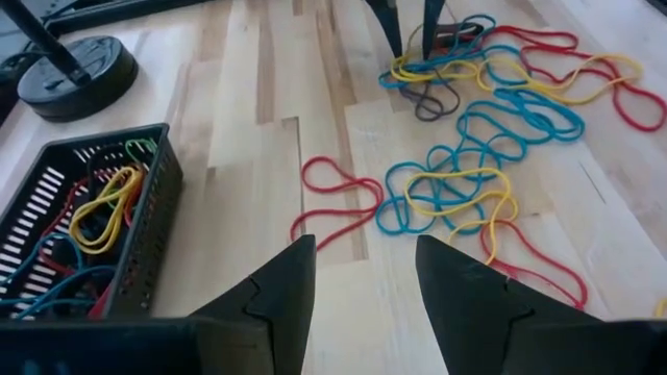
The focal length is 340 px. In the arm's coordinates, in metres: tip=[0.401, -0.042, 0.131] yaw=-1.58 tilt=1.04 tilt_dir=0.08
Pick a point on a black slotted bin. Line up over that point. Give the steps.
Black slotted bin: at (58, 168)
Where the gripper would land: (383, 348)
Error right in the image: about -0.254 m
Error up in the image: about 0.136 m
Image right, in the arm's axes = (cos(yaw), sin(yaw)) = (cos(-1.58), sin(-1.58)) = (-0.009, -1.000)
Image up, in the arm's axes = (-sin(yaw), cos(yaw)) = (1.000, -0.009)
Move = error right * image right + error up * image up = -0.254 * (-0.009, -1.000) + 0.136 * (1.000, -0.009) = (0.138, 0.253) m
Goal = tip + move = (0.401, -0.042) + (0.138, 0.253) = (0.539, 0.211) m
Length of the move = sqrt(0.138^2 + 0.253^2) = 0.288 m
Lined up to begin with (within 0.02 m)? 0.288 >= 0.02, so no
